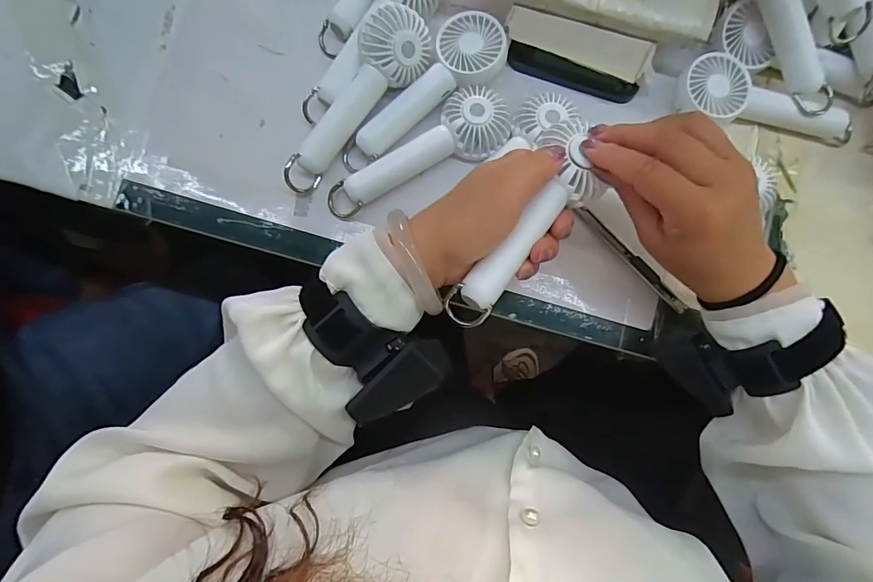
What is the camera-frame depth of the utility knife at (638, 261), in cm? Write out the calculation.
Edges: (579, 207), (685, 313)
Real size across the view ≈ 12.6 cm
Apparent size = √((685 − 579)² + (313 − 207)²) = 150 px
Focal length ≈ 440 px
Depth = focal length × real size ÷ apparent size = 440 × 12.6 ÷ 150 = 37.0 cm
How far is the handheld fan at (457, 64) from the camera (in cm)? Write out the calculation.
Edges: (489, 14), (376, 158)
Real size across the view ≈ 15.1 cm
Apparent size = √((489 − 376)² + (158 − 14)²) = 183 px
Depth = focal length × real size ÷ apparent size = 440 × 15.1 ÷ 183 = 36.3 cm
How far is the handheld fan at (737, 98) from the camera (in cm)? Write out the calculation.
Edges: (680, 76), (851, 125)
Real size across the view ≈ 15.2 cm
Apparent size = √((851 − 680)² + (125 − 76)²) = 178 px
Depth = focal length × real size ÷ apparent size = 440 × 15.2 ÷ 178 = 37.6 cm
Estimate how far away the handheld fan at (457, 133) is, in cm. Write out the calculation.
Edges: (339, 218), (498, 94)
Real size across the view ≈ 16.4 cm
Apparent size = √((498 − 339)² + (218 − 94)²) = 202 px
Depth = focal length × real size ÷ apparent size = 440 × 16.4 ÷ 202 = 35.7 cm
